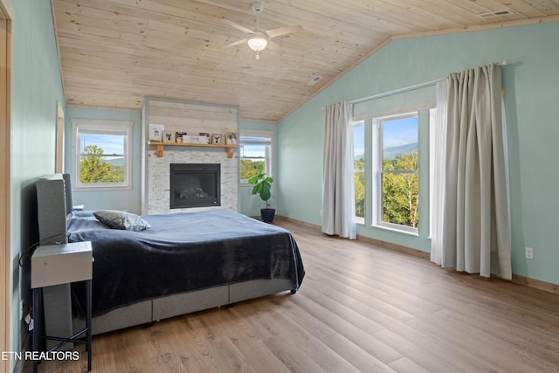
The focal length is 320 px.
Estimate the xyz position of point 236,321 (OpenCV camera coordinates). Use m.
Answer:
(-0.35, 1.08, 2.59)

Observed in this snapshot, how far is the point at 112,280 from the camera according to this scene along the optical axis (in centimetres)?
231

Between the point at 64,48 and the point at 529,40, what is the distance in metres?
5.48

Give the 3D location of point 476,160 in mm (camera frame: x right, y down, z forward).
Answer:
(2225, -296, 3654)

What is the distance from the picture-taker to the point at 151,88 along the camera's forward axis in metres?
5.52

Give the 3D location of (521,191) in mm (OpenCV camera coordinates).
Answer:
(2555, 55, 3410)

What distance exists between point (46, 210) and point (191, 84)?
3.99 metres

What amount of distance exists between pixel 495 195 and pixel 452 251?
813 mm

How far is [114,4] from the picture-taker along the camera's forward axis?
11.8 feet

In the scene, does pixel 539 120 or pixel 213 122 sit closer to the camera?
pixel 539 120

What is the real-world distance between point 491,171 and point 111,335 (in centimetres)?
394

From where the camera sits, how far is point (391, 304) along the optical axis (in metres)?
2.91

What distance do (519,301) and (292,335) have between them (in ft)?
7.13

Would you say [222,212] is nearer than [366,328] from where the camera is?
No

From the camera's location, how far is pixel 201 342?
2.26 meters

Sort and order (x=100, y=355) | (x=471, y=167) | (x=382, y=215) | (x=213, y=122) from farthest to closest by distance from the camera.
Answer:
(x=213, y=122)
(x=382, y=215)
(x=471, y=167)
(x=100, y=355)

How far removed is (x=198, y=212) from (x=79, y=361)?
2.32 m

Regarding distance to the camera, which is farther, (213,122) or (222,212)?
(213,122)

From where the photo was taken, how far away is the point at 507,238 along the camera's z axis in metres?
3.44

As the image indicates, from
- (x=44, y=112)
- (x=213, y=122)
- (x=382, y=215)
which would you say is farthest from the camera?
(x=213, y=122)

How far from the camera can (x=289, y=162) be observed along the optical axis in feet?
24.4

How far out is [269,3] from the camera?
3.70 meters

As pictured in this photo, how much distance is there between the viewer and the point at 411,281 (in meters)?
3.50
